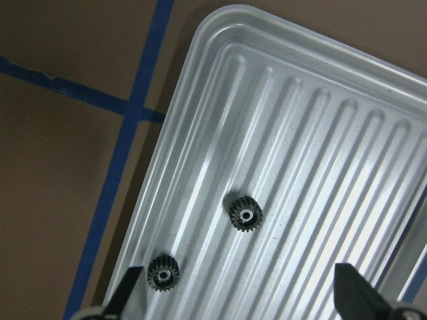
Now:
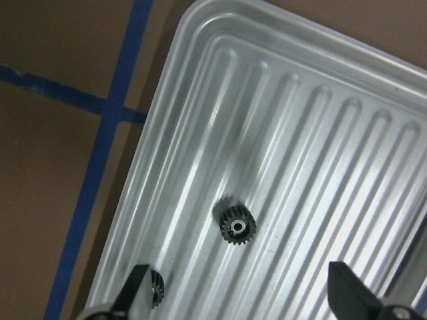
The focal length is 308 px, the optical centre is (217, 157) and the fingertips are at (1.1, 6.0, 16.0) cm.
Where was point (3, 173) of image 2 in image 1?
[33, 169]
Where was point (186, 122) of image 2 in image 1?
[199, 121]
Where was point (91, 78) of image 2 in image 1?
[114, 81]
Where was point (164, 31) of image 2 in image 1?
[180, 40]
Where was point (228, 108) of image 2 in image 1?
[237, 108]
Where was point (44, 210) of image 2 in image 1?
[70, 201]
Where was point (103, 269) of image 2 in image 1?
[124, 254]
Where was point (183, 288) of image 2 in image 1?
[195, 272]
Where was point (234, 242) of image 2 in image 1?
[242, 229]
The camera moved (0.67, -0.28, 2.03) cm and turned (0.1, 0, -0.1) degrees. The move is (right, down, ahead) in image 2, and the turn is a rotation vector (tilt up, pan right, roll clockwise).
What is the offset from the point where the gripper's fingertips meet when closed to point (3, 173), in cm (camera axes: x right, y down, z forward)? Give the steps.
In image 1: (33, 169)
Lens distortion: small
Corrected for the turn = (33, 169) rotated by (-0.1, 0, 0.1) degrees = (33, 169)
Shift in x = 33 - 3 = 30 px
Pixels from centre = 33 - 217 = -184 px
Depth = (focal length * move right - pixels from centre * move ahead) / shift = (308 * 0.67 - (-184) * 2.03) / 30 = (206.36 - (-373.52)) / 30 = 579.88 / 30 = 19.3 cm
Right of the camera = (x - centre x) * depth / focal length = (3 - 217) * 19.3 / 308 = -13.4 cm
Down from the camera = (y - centre y) * depth / focal length = (173 - 157) * 19.3 / 308 = 1.0 cm
From the fingertips = (right, down, depth) - fingertips = (-13.4, 1.0, 19.3) - (1.1, 6.0, 16.0) = (-14.5, -5.0, 3.3) cm
Between the fingers? no
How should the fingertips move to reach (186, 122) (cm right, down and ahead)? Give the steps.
In image 1: (199, 121)
Lens distortion: small
Corrected for the turn = (199, 121) rotated by (-0.1, 0, 0.1) degrees = (199, 122)
Shift in x = 199 - 186 = 13 px
Pixels from centre = 199 - 217 = -18 px
Depth = (focal length * move right - pixels from centre * move ahead) / shift = (308 * 0.67 - (-18) * 2.03) / 13 = (206.36 - (-36.54)) / 13 = 242.9 / 13 = 18.7 cm
Right of the camera = (x - centre x) * depth / focal length = (186 - 217) * 18.7 / 308 = -1.9 cm
Down from the camera = (y - centre y) * depth / focal length = (122 - 157) * 18.7 / 308 = -2.1 cm
From the fingertips = (right, down, depth) - fingertips = (-1.9, -2.1, 18.7) - (1.1, 6.0, 16.0) = (-3.0, -8.1, 2.7) cm
Between the fingers? no
